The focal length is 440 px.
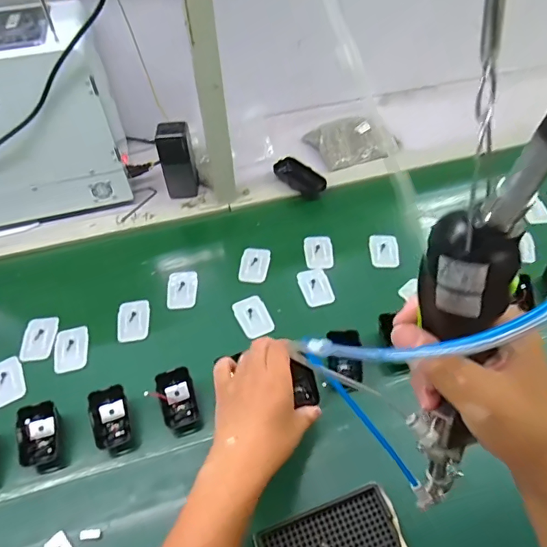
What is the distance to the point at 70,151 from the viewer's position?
0.704 m

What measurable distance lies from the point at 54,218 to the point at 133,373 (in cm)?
36.7

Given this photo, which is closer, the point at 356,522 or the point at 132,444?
the point at 356,522

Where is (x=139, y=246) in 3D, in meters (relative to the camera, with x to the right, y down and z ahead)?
(-0.274, -0.055, 0.902)

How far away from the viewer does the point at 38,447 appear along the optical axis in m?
0.517

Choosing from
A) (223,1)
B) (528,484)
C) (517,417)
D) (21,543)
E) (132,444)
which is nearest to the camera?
(517,417)

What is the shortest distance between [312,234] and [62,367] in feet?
1.423

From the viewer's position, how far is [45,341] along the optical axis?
62.8 centimetres

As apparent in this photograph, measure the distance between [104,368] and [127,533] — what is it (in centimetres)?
21.4

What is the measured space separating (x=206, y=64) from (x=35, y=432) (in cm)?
52.7

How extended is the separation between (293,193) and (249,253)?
0.164 meters

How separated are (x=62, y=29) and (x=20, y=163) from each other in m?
0.213

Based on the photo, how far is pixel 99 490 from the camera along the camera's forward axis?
1.612 feet

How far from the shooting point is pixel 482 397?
255 millimetres

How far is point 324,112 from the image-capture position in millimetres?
921

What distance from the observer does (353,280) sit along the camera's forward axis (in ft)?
2.225

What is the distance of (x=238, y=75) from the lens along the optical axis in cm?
90.3

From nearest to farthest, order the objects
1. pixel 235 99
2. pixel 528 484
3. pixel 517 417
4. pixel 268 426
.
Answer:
pixel 517 417 < pixel 528 484 < pixel 268 426 < pixel 235 99

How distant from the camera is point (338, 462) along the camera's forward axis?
1.772 feet

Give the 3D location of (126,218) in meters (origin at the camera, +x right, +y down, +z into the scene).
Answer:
(-0.264, -0.099, 0.790)

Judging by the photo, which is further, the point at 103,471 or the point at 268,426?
the point at 103,471

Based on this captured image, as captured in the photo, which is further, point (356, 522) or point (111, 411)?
point (111, 411)

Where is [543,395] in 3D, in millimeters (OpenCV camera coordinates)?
(164, 74, 267)
